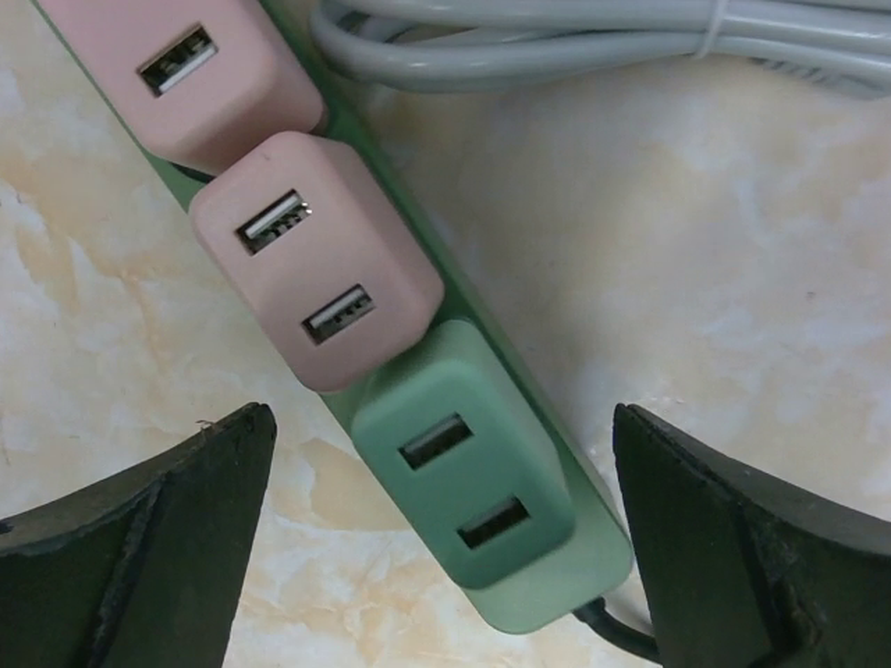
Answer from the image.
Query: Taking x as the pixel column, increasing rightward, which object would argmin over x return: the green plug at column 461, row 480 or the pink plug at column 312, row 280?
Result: the pink plug
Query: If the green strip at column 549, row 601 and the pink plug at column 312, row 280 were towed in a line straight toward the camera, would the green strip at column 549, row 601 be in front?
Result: no
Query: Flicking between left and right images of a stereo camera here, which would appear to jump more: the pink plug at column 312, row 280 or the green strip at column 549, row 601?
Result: the pink plug
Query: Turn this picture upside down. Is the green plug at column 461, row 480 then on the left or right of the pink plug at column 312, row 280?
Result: left
